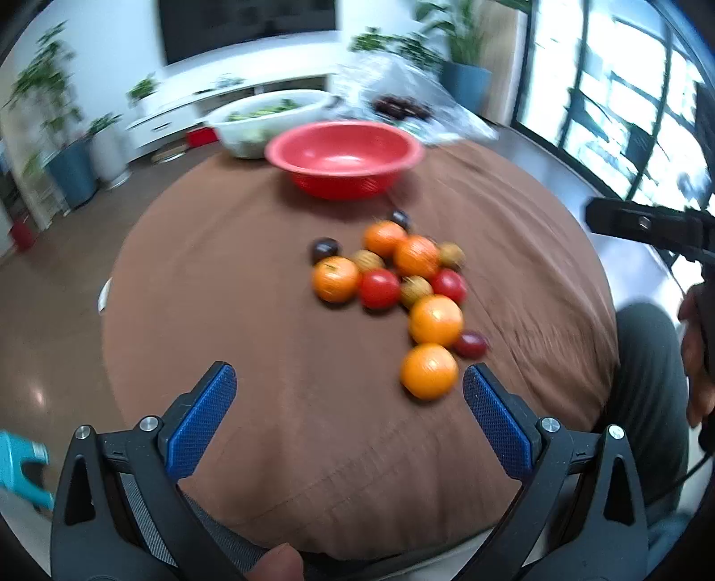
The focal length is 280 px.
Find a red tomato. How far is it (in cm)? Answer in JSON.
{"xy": [380, 285], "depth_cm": 20.9}
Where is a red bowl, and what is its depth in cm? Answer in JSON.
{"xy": [336, 160], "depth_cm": 38.9}
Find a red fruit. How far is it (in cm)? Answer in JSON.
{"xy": [447, 283], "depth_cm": 21.1}
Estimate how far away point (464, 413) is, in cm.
16.7
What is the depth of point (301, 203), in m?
0.325
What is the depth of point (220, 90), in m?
1.401
